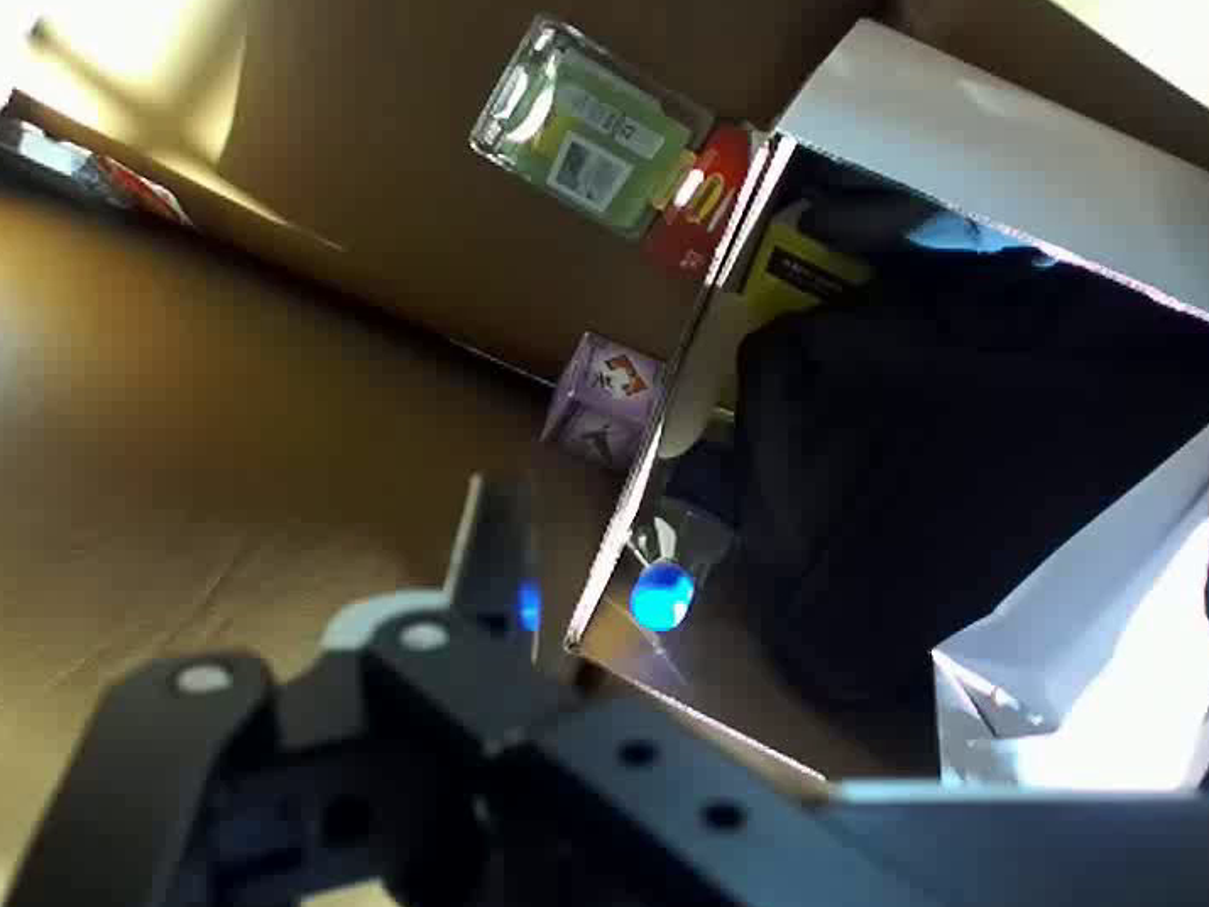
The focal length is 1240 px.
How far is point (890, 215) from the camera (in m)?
0.614
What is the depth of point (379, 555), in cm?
69.7
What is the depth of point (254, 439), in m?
0.737
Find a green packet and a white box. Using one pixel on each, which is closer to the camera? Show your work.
Green packet: at (590, 124), depth ≈ 75.6 cm
White box: at (1077, 158), depth ≈ 64.9 cm
Compare the depths: 64.9 < 75.6
Closer to the camera: white box
